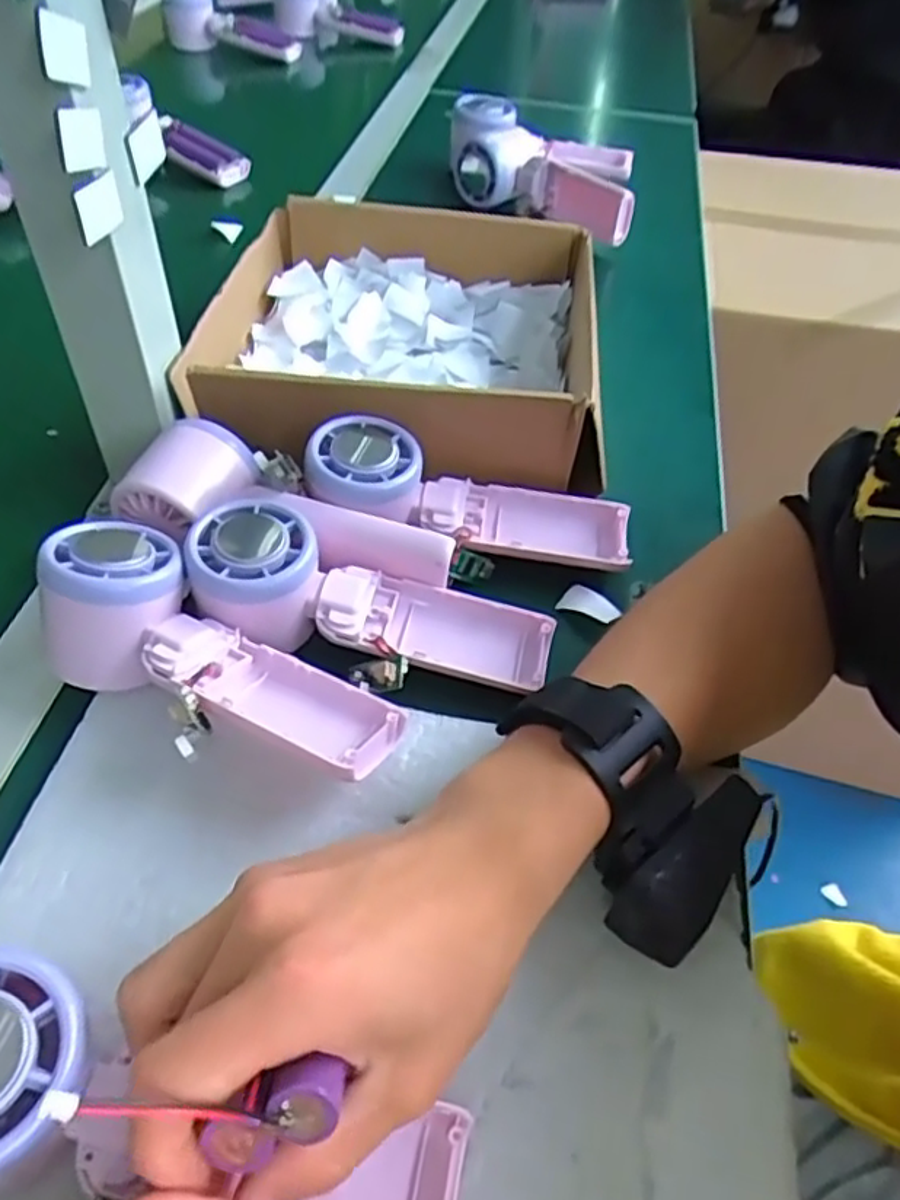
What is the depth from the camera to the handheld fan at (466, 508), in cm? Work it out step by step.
Edges: (306, 444), (629, 550)
Physical size across the line of sight ≈ 17.3 cm
Apparent size = √((629 - 306)² + (550 - 444)²) = 340 px
Focal length ≈ 820 px
Distance from the camera = focal length · physical size / apparent size = 820 · 17.3 / 340 = 41.7 cm
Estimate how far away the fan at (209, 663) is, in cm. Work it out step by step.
Edges: (43, 545), (362, 780)
Physical size across the line of sight ≈ 16.2 cm
Apparent size = √((362 - 43)² + (780 - 545)²) = 396 px
Distance from the camera = focal length · physical size / apparent size = 820 · 16.2 / 396 = 33.5 cm
